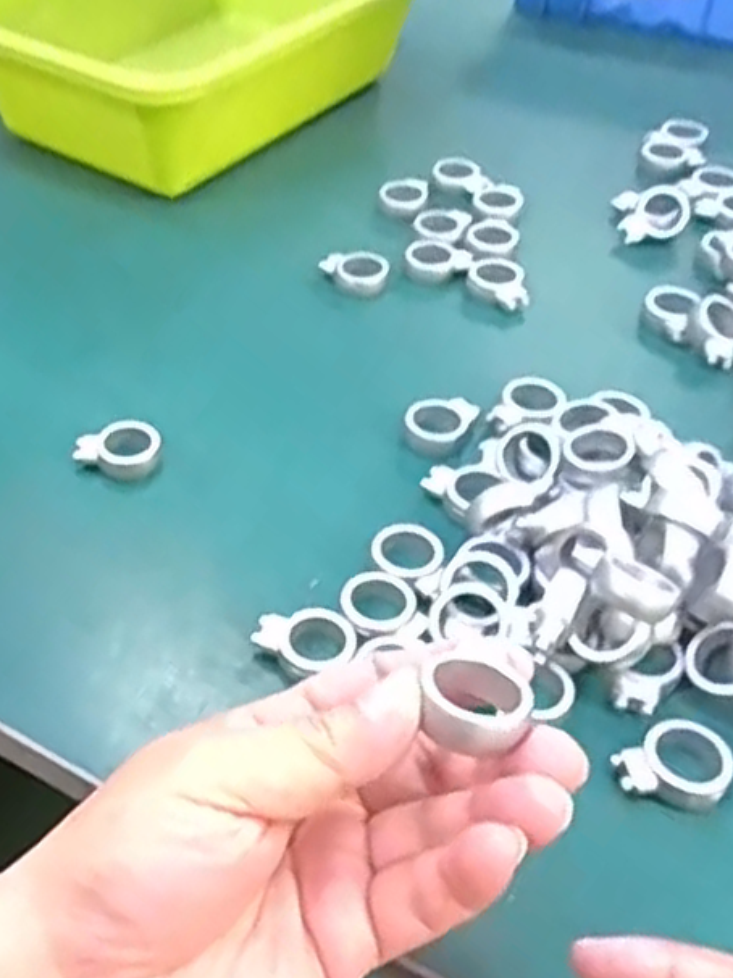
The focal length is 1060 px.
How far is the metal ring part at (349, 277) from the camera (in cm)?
52.1
